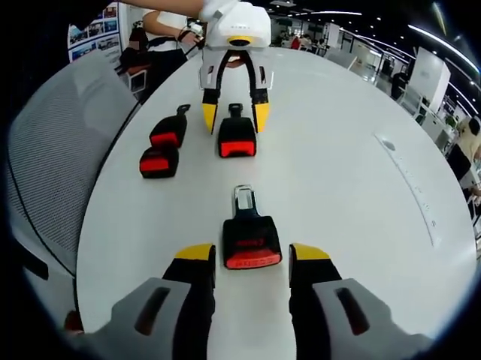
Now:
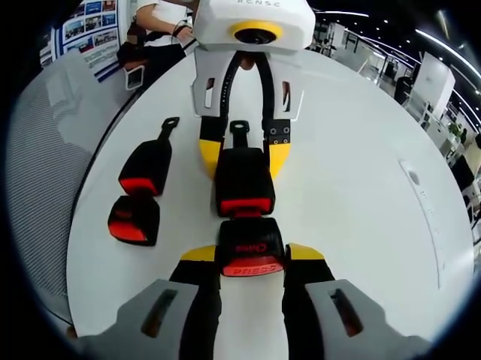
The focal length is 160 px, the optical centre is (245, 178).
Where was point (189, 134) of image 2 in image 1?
[198, 114]
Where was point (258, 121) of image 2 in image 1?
[249, 104]
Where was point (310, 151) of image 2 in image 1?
[287, 120]
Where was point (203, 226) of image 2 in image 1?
[209, 162]
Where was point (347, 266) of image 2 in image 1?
[319, 190]
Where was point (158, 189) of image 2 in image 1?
[178, 142]
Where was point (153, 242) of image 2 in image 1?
[173, 173]
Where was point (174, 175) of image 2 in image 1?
[189, 137]
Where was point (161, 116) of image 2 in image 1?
[174, 104]
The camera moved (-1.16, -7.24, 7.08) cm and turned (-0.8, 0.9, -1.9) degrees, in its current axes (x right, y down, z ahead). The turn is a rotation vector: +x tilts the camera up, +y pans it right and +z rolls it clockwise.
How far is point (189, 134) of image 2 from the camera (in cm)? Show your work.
Same point in image 1: (198, 114)
Lens distortion: too large to triangulate
Depth ~ 22.0 cm
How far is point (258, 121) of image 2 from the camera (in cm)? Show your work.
Same point in image 1: (249, 104)
Lens distortion: too large to triangulate
Depth ~ 24.3 cm
